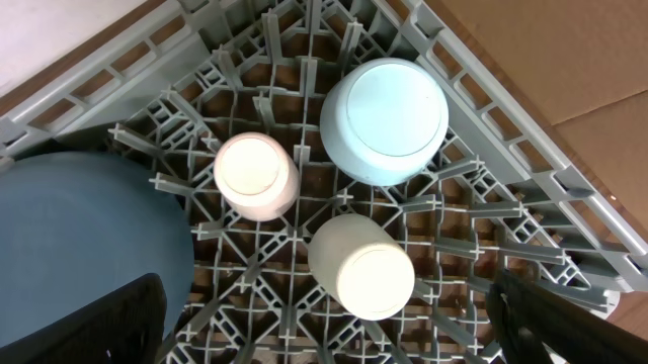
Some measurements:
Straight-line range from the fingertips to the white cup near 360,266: 5.4 in.
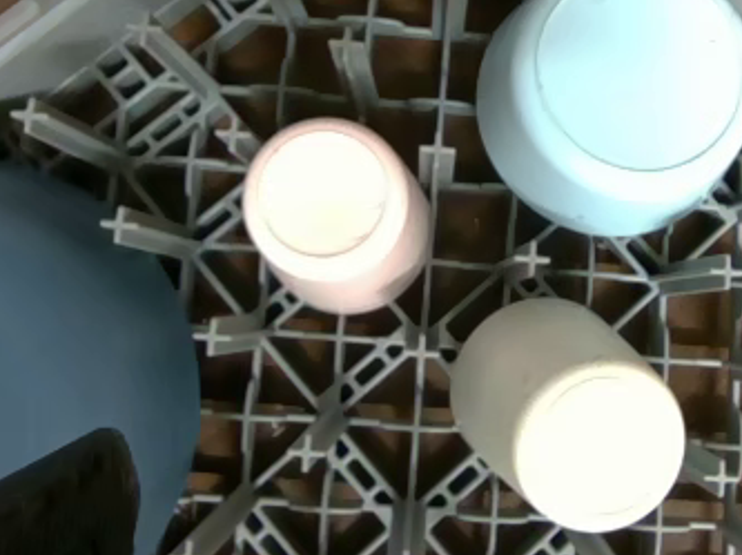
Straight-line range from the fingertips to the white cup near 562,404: 5.4 in.
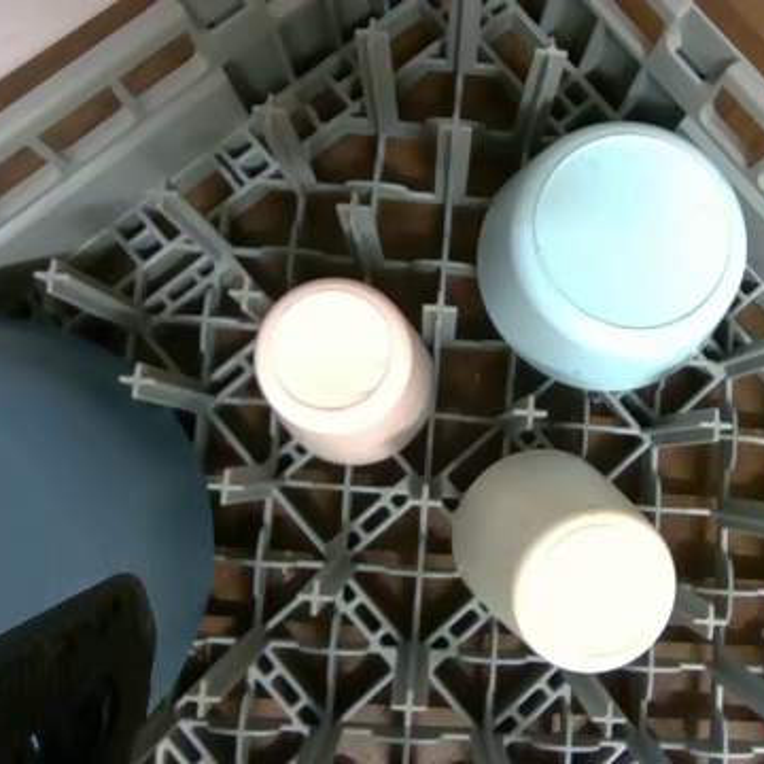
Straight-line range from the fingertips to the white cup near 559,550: 5.4 in.
